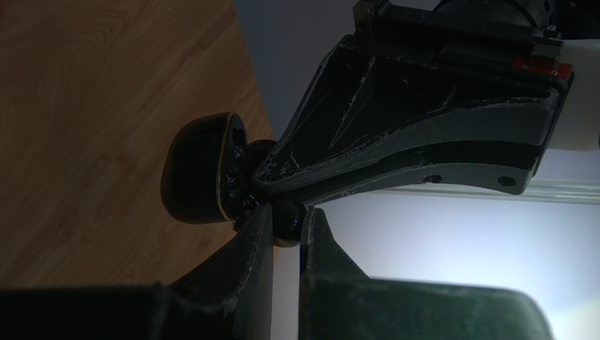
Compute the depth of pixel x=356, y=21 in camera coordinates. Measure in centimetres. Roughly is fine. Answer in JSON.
{"value_cm": 19}
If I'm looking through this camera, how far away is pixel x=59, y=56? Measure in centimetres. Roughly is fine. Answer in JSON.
{"value_cm": 32}
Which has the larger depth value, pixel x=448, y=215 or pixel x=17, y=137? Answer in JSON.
{"value": "pixel x=448, y=215"}
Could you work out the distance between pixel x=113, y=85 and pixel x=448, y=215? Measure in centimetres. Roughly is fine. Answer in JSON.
{"value_cm": 65}
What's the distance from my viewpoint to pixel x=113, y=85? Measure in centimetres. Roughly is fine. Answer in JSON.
{"value_cm": 38}
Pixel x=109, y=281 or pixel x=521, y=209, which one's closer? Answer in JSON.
{"value": "pixel x=109, y=281"}
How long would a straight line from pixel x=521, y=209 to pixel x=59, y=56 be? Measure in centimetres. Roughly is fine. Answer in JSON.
{"value_cm": 77}
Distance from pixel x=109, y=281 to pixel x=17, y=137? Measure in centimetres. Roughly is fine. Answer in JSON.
{"value_cm": 16}
